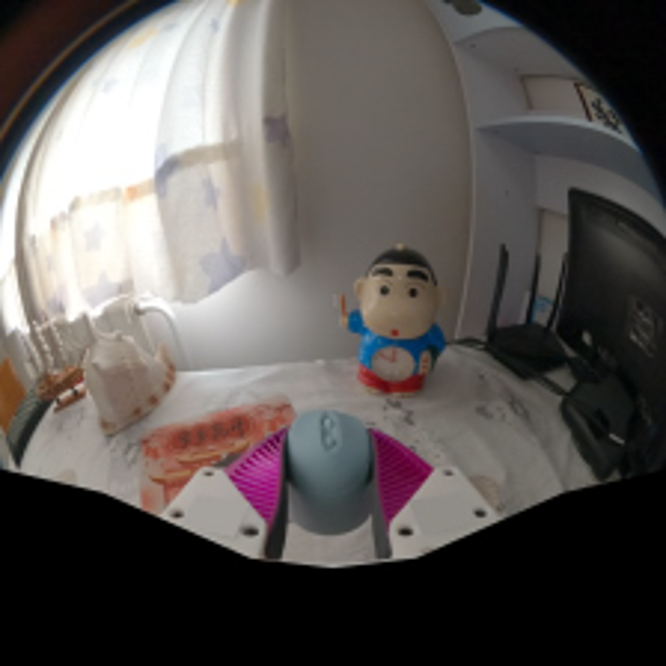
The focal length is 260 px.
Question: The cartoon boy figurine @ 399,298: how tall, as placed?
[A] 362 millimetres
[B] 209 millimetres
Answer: B

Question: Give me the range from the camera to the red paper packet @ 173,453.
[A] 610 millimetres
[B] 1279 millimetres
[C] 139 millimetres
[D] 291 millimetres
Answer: D

